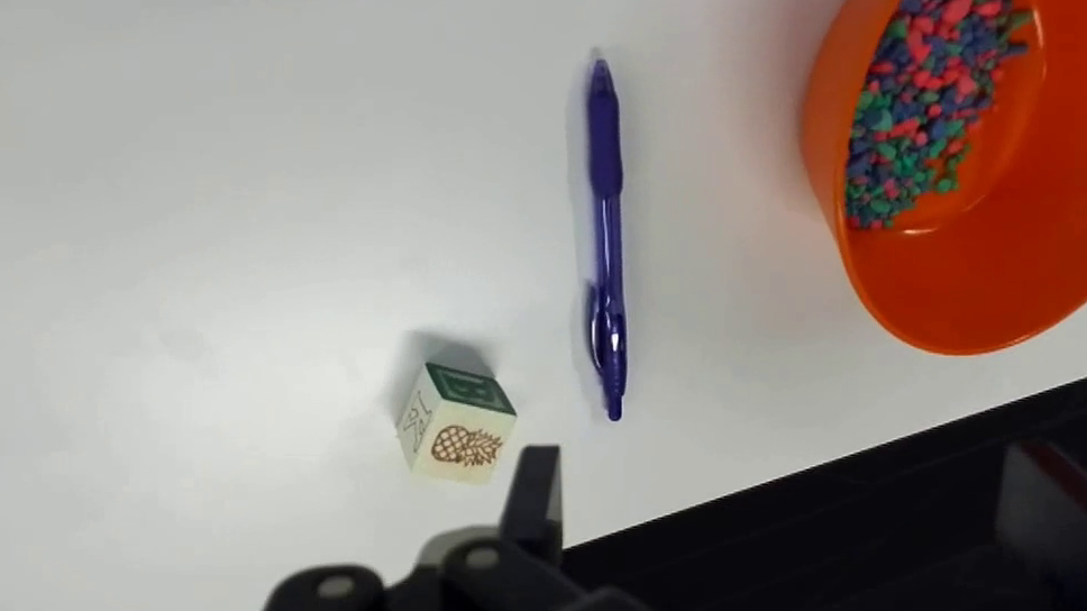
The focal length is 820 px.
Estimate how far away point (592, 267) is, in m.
0.32
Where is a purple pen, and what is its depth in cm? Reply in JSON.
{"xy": [606, 221], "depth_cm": 30.2}
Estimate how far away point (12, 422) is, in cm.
25.8
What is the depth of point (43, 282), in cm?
24.5
